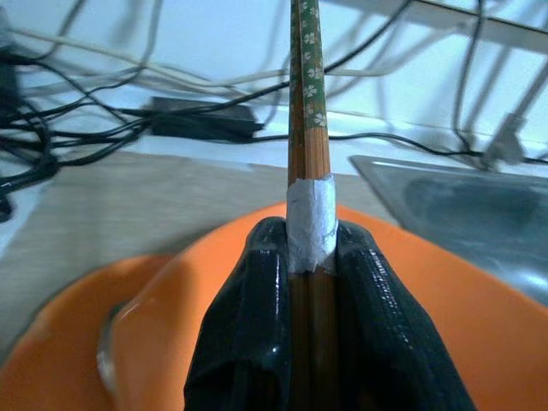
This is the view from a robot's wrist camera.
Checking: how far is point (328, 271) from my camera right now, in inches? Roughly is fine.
About 3 inches.
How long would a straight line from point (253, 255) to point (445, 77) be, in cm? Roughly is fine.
About 54 centimeters.
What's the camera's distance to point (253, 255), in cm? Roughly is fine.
About 8 centimeters.
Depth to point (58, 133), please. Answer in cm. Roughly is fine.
About 32 centimeters.
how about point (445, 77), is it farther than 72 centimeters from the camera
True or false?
False.
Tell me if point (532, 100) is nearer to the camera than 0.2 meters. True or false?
False.
